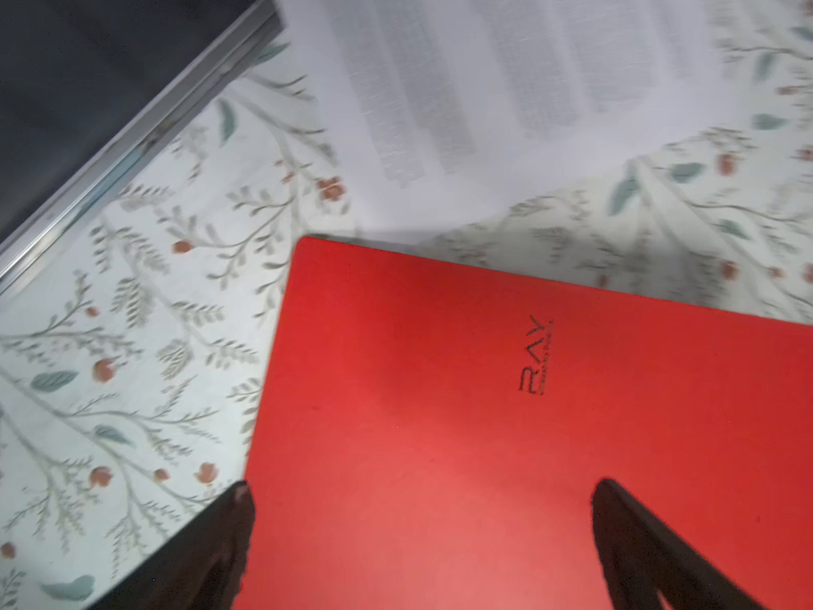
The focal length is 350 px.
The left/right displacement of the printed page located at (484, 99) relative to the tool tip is 4.6cm right.
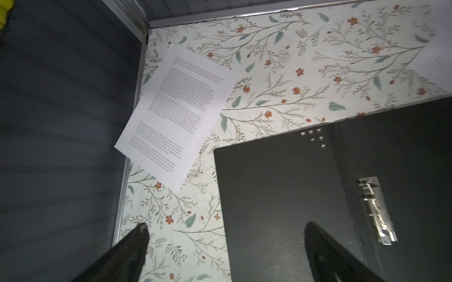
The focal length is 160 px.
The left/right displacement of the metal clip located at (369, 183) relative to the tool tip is 26.0cm right.
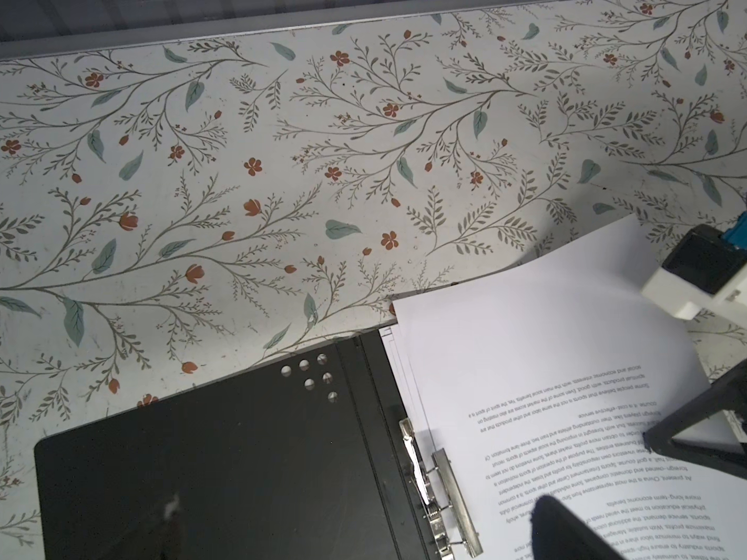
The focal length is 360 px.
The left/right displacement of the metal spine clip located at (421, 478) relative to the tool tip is 5.2cm right.
